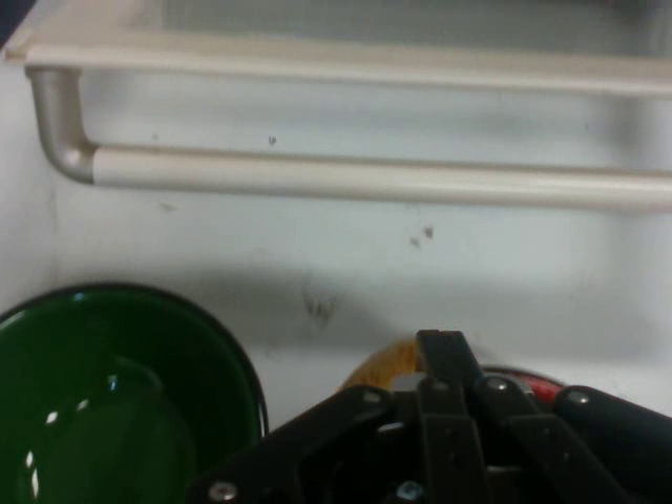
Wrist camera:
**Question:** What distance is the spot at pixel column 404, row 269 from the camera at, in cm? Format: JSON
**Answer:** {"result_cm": 38.9}

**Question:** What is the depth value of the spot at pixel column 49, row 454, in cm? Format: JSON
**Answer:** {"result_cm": 31.9}

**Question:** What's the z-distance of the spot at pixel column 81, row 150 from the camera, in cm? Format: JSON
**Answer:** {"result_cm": 26.6}

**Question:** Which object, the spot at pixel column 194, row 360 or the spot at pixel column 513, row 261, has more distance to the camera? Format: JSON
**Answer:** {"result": "spot at pixel column 513, row 261"}

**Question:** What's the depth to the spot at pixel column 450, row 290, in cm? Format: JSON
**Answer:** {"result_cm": 38.5}

